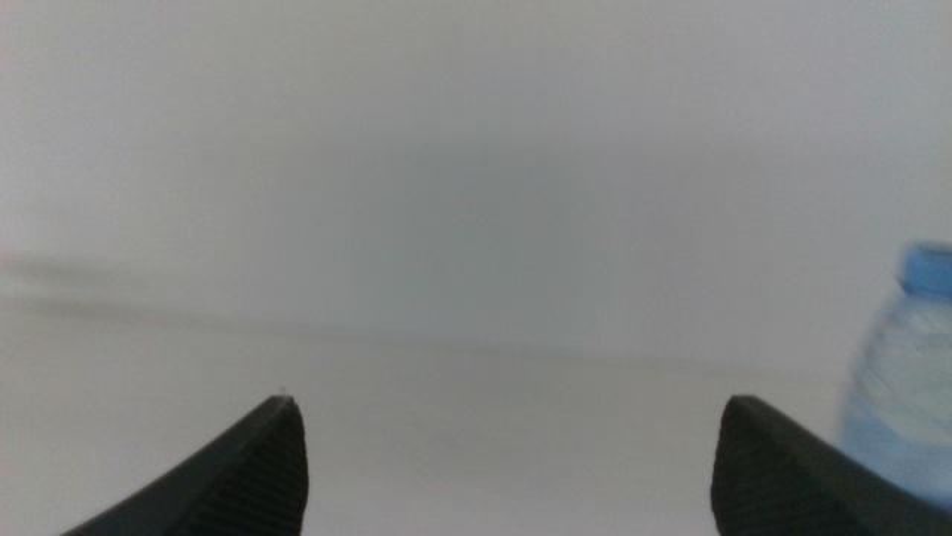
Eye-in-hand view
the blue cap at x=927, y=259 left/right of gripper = right
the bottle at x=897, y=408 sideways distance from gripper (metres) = right 0.191
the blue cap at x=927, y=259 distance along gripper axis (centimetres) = 19.3
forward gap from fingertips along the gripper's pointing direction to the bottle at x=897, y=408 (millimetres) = 176
